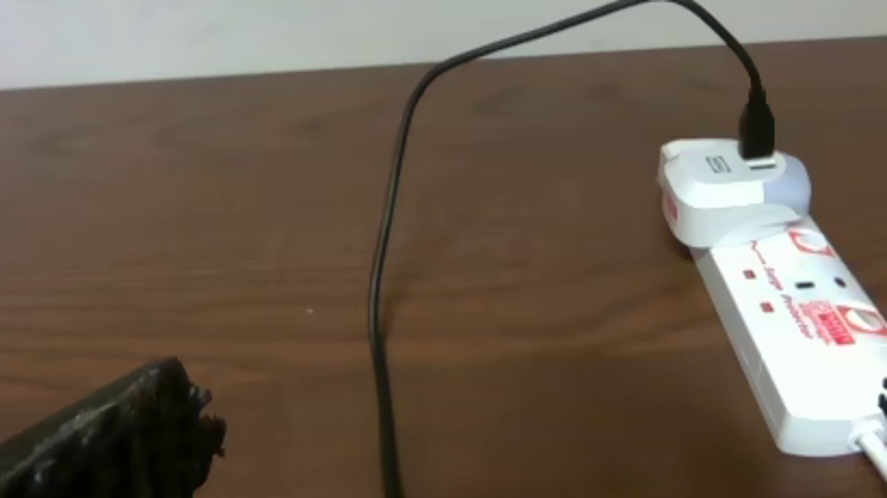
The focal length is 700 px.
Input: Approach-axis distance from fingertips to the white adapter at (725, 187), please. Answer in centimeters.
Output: 22.6
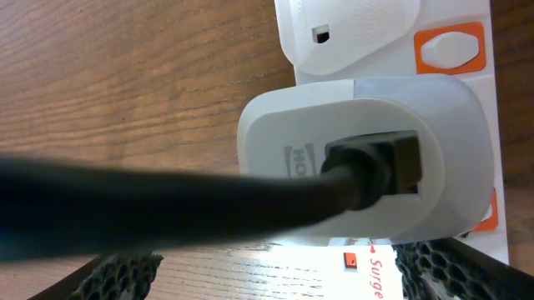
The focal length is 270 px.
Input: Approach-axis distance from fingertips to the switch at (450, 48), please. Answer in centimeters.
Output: 2.1
